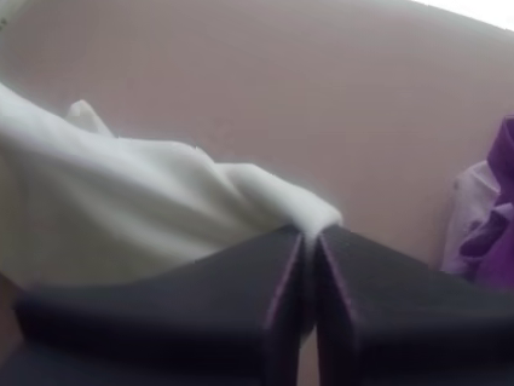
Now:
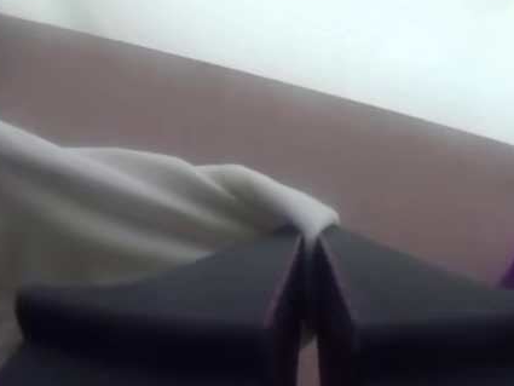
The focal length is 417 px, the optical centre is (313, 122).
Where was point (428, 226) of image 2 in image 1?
[505, 103]
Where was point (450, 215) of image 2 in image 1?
out of view
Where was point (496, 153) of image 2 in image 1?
out of view
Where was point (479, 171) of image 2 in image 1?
out of view
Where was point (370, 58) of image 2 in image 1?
out of view
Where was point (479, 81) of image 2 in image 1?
out of view
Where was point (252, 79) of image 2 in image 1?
out of view
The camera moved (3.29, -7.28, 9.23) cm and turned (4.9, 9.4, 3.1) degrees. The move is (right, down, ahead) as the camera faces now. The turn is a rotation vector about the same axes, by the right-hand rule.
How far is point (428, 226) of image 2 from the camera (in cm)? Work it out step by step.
Same point in image 1: (505, 103)
Lens distortion: too large to triangulate
Depth: about 30.1 cm
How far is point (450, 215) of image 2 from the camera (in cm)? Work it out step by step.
Same point in image 1: out of view, so can't triangulate
Depth: about 30.3 cm
